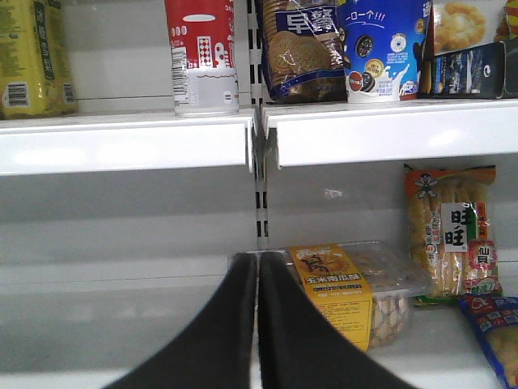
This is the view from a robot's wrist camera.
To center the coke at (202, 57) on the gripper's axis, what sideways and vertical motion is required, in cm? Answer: left 4.1 cm, up 5.1 cm
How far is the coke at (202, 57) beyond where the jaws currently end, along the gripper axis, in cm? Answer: 22.4 cm
